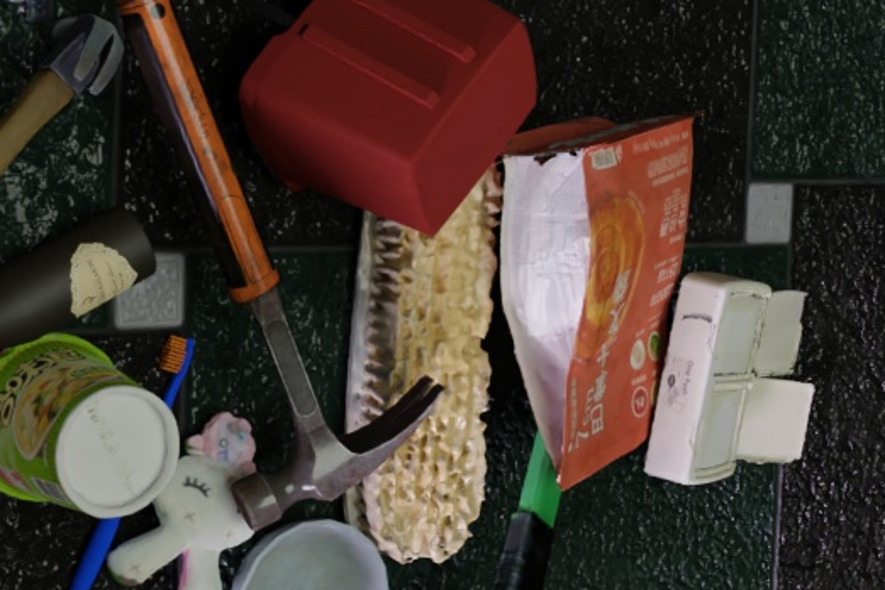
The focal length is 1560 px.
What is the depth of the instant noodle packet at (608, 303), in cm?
99.9
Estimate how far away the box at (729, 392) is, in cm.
110.0
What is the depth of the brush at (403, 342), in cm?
98.0
